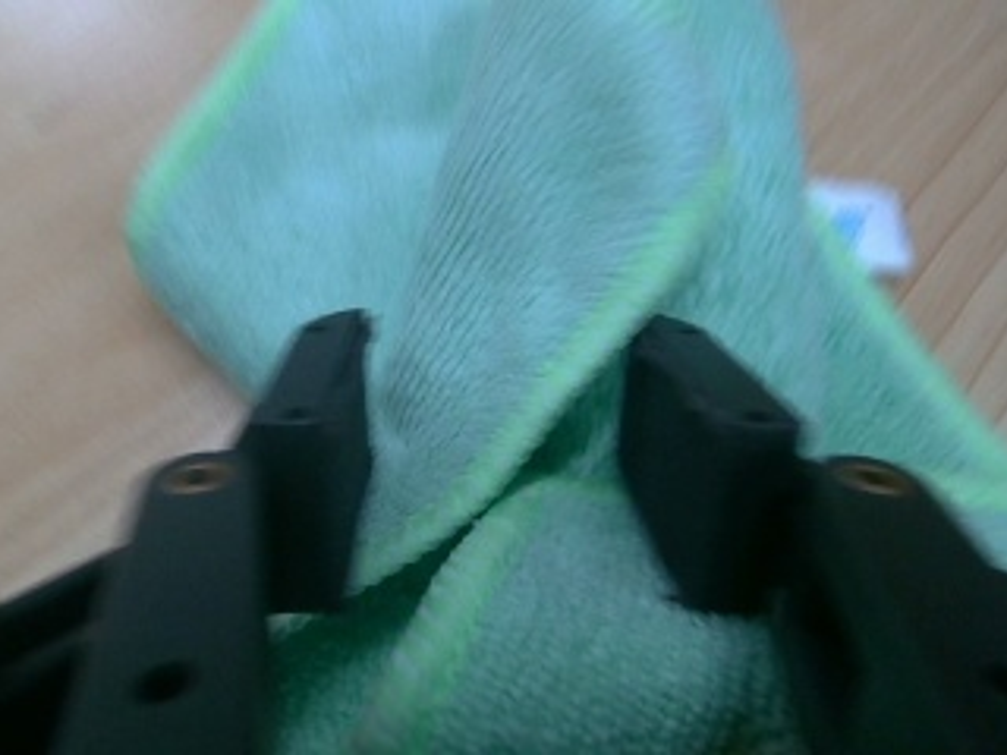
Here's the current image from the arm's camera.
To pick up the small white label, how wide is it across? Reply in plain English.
Around 2.5 cm across.

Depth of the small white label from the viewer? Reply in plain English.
About 15.1 cm from the camera.

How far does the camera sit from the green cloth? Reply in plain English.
Depth: 11.0 cm.

